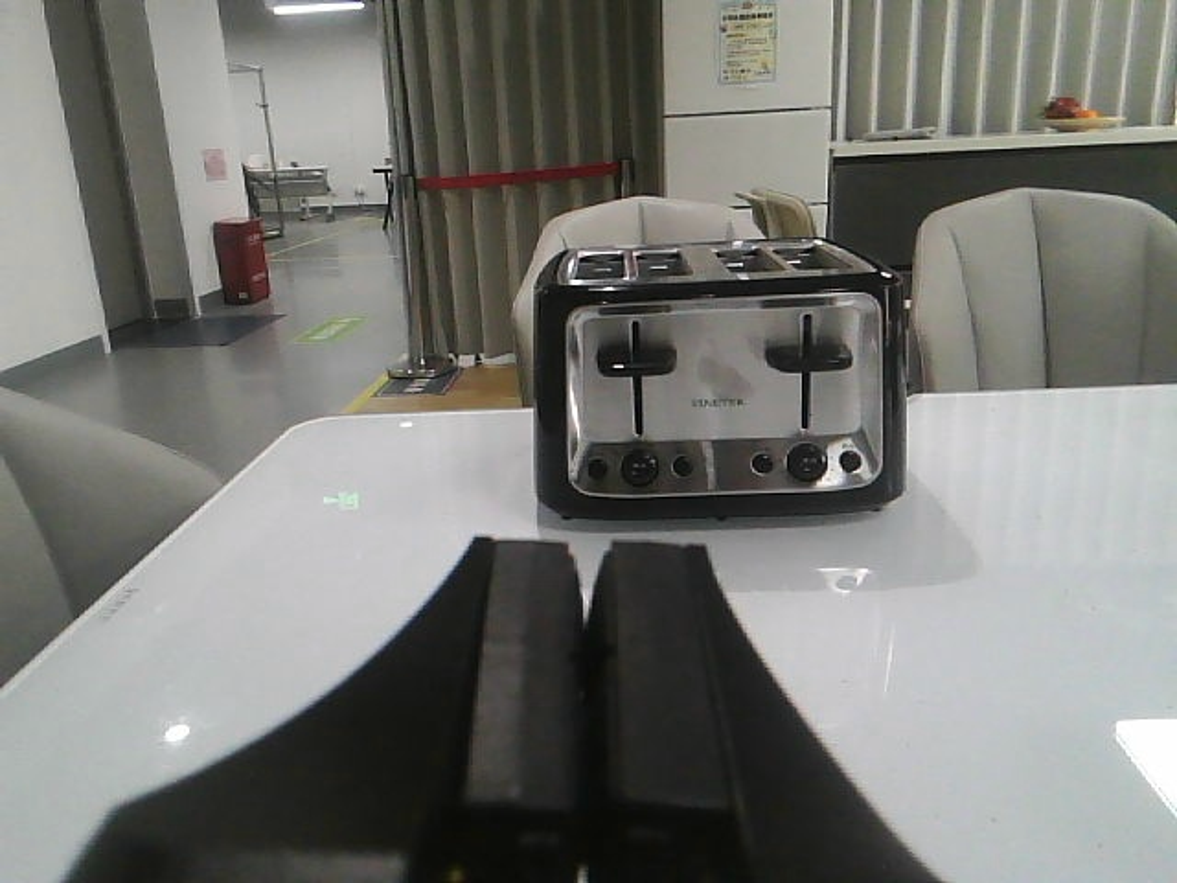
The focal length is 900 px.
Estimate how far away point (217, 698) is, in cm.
47.1
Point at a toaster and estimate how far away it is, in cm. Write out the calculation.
Location: (721, 378)
Edges: (535, 382), (903, 374)
Apparent size = sqrt((903 - 535)^2 + (382 - 374)^2) = 368 px
Actual size: about 25.3 cm
Depth = focal length * actual size / apparent size = 900 * 25.3 / 368 = 61.9 cm
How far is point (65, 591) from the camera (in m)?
0.650
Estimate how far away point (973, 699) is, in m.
0.439
